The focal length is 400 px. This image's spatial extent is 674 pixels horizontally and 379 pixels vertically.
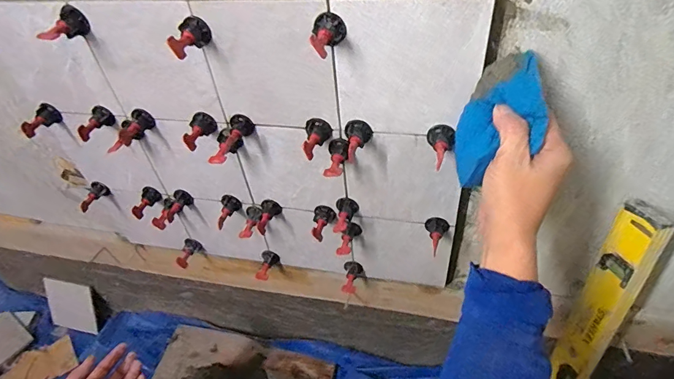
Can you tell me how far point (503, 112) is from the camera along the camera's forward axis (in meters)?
0.368

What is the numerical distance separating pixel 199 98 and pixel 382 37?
0.242m

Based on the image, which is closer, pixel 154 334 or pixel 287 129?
pixel 287 129

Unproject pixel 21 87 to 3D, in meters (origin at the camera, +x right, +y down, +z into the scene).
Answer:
(-0.447, -0.144, 0.560)

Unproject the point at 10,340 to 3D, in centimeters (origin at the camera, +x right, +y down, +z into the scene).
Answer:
(-86.8, 40.0, 105.2)

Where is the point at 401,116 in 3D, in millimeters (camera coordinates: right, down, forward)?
(72, -81, 443)

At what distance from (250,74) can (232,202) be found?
0.230 m

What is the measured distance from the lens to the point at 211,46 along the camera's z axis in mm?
435

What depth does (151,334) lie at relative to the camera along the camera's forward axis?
103.5 cm

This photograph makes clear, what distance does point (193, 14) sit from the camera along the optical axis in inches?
16.37

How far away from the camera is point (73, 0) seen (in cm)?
44.0

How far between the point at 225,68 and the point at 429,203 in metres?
0.304

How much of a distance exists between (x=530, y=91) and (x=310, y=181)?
292 mm

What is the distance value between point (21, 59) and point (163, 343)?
76.7cm

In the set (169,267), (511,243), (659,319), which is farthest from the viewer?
(169,267)

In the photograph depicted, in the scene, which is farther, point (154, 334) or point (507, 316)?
point (154, 334)

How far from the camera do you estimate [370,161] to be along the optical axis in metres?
0.498

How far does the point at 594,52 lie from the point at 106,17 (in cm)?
51.2

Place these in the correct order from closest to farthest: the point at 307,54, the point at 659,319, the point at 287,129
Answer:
the point at 307,54
the point at 287,129
the point at 659,319

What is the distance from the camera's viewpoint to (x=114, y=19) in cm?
44.9

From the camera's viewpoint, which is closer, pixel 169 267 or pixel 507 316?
pixel 507 316

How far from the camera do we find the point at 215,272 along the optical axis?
2.637 ft

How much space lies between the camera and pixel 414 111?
43.4cm
